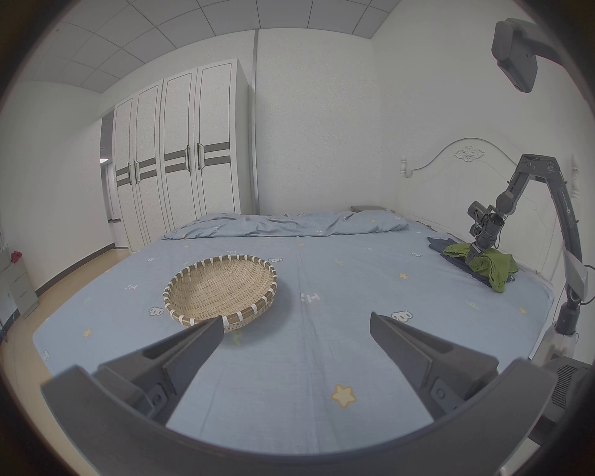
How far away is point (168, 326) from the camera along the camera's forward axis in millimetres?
278

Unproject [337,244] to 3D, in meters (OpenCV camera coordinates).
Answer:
(0.189, 0.027, 0.753)

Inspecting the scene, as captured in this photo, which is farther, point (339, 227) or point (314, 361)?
point (339, 227)

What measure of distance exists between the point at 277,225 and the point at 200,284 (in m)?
0.586

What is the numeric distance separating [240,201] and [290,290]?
115.8cm

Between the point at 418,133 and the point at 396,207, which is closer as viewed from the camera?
the point at 418,133

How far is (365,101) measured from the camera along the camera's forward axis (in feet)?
4.995

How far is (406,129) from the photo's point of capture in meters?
1.174

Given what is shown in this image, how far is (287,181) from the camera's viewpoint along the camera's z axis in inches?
71.24

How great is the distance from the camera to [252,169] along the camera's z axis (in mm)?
1713

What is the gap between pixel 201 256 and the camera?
635 mm

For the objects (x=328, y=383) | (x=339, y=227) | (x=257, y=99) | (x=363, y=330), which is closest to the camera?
(x=328, y=383)

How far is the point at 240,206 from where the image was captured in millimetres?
1384

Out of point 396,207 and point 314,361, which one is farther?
point 396,207

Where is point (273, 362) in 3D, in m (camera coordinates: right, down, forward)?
(-0.041, 0.213, 0.234)

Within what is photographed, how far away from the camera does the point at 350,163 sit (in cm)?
178.8

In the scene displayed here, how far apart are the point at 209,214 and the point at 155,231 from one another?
0.781 m

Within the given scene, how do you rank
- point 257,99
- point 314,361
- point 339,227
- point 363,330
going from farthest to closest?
point 257,99, point 339,227, point 363,330, point 314,361

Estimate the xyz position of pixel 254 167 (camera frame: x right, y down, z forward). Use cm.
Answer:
(-48.3, -80.5, 171.1)

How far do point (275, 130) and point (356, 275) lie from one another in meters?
1.800

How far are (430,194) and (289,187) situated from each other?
4.676ft

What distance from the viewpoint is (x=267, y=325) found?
1.026ft

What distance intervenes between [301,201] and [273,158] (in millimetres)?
598
